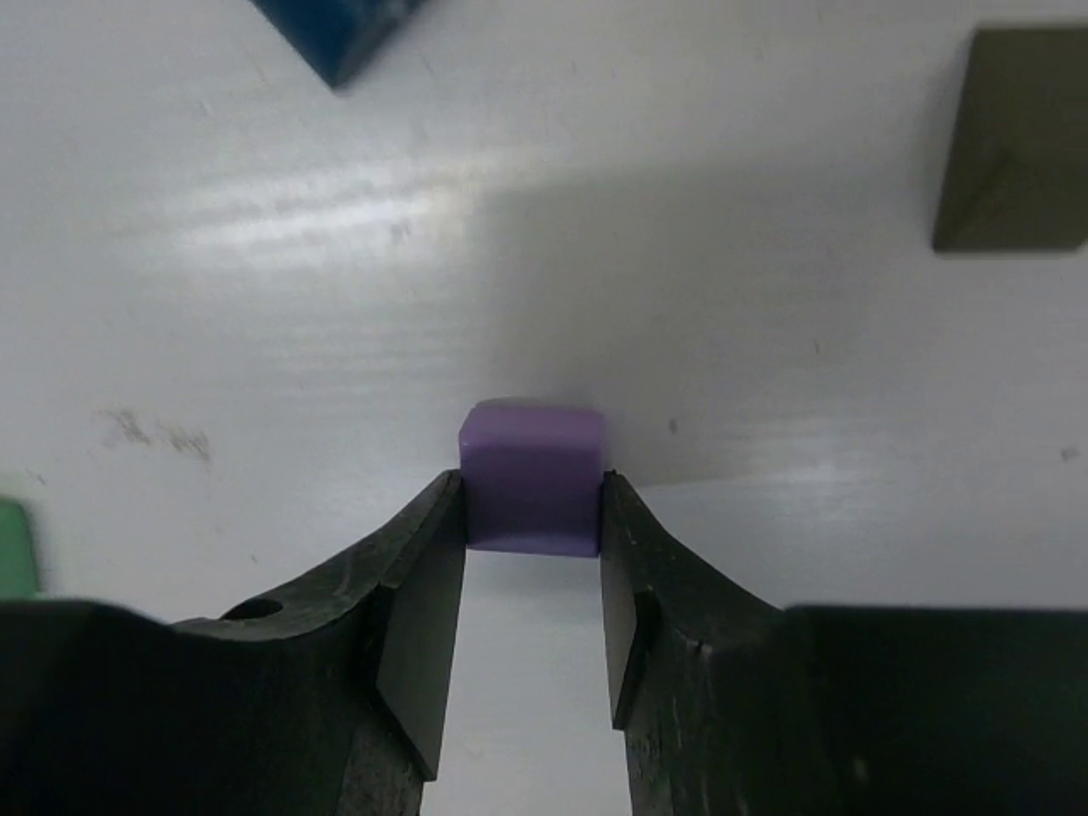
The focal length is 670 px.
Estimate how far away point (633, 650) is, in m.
0.080
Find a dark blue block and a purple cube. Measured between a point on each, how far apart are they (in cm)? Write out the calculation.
Dark blue block: pixel (337, 34), depth ≈ 11.1 cm
Purple cube: pixel (531, 458), depth ≈ 13.6 cm
Gap across the image ≈ 7.9 cm
Depth gap = 13.6 − 11.1 = 2.5 cm
Straight-line distance = √(gap across the image² + depth gap²) = √(7.9² + 2.5²) = 8.3 cm
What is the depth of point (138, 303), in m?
0.144
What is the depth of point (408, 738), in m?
0.091
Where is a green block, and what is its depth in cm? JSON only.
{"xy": [17, 543], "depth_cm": 16.6}
